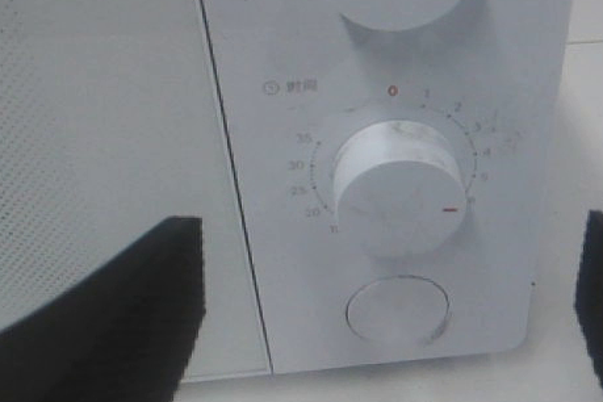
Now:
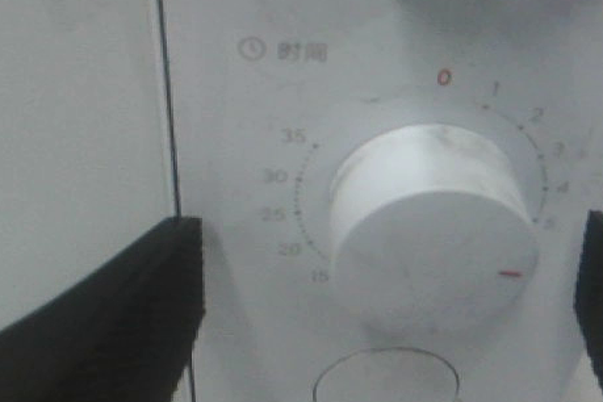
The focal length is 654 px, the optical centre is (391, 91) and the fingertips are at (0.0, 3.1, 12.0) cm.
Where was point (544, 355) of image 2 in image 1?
[502, 271]
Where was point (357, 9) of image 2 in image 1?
[331, 57]
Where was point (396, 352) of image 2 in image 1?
[397, 279]
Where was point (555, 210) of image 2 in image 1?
[485, 167]
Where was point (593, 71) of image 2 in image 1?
[487, 75]
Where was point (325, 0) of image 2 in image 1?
[310, 54]
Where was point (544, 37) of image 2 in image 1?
[450, 58]
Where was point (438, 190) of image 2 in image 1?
[390, 162]
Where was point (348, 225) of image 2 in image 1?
[341, 189]
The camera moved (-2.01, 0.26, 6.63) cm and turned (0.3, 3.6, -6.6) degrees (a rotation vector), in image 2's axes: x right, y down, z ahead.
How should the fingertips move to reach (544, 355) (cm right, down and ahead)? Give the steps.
Same point in image 1: (502, 271)
Lens distortion: small
Without the rotation = (502, 271) rotated by (-0.3, -3.6, 6.6) degrees = (439, 282)
Parallax in x = 439 - 544 = -105 px
Pixels from centre = 439 - 391 = 48 px
Depth = (focal length * move right - pixels from centre * move ahead) / parallax = (654 * (-2.01) - 48 * 6.63) / (-105) = (-1314.54 - 318.24) / (-105) = -1632.78 / (-105) = 15.6 cm
Right of the camera = (x - centre x) * depth / focal length = (544 - 391) * 15.6 / 654 = 3.6 cm
Down from the camera = (y - centre y) * depth / focal length = (355 - 91) * 15.6 / 654 = 6.3 cm
From the fingertips = (right, down, depth) - fingertips = (3.6, 6.3, 15.6) - (0.0, 3.1, 12.0) = (3.6, 3.2, 3.6) cm
Would closing now pinch that exact spot? no
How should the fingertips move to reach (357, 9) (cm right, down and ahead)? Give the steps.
Same point in image 1: (331, 57)
Lens distortion: small
Without the rotation = (331, 57) rotated by (-0.3, -3.6, 6.6) degrees = (294, 51)
Parallax in x = 294 - 357 = -63 px
Pixels from centre = 294 - 391 = -97 px
Depth = (focal length * move right - pixels from centre * move ahead) / parallax = (654 * (-2.01) - (-97) * 6.63) / (-63) = (-1314.54 - (-643.11)) / (-63) = -671.43 / (-63) = 10.7 cm
Right of the camera = (x - centre x) * depth / focal length = (357 - 391) * 10.7 / 654 = -0.6 cm
Down from the camera = (y - centre y) * depth / focal length = (9 - 91) * 10.7 / 654 = -1.3 cm
From the fingertips = (right, down, depth) - fingertips = (-0.6, -1.3, 10.7) - (0.0, 3.1, 12.0) = (-0.6, -4.4, -1.3) cm
Would closing now pinch that exact spot? no
